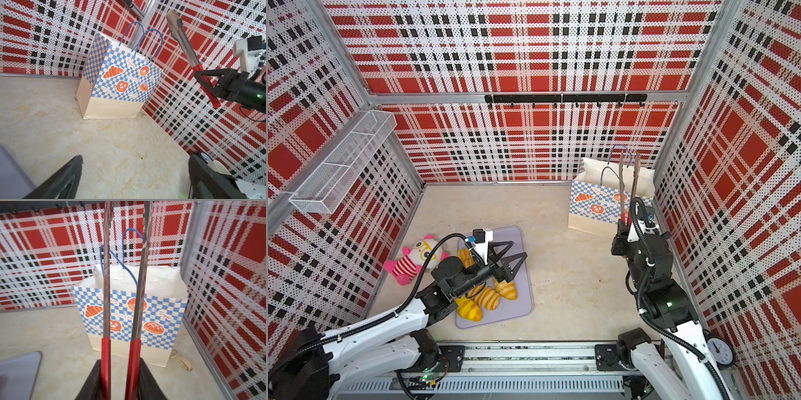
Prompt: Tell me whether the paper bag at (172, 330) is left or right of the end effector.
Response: right

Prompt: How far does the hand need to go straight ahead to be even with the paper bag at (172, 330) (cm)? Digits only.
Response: 16.2

